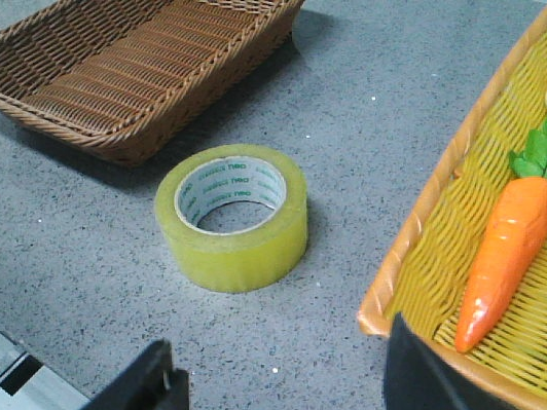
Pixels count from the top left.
Input: Report the distance the toy carrot lies ahead of the fingertips along the gripper's heading. Roughly is fine.
Output: Around 22 centimetres forward.
Input: I need to center on the toy carrot. Shift left or right?
Output: Hmm, right.
Input: Does reaching the yellow basket at [539, 362] mean moving the hand left or right?
Output: Right, that's it.
Input: How distant is the tape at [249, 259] from the gripper fingertips? Roughly is fine.
Output: The fingertips are 23 centimetres from the tape.
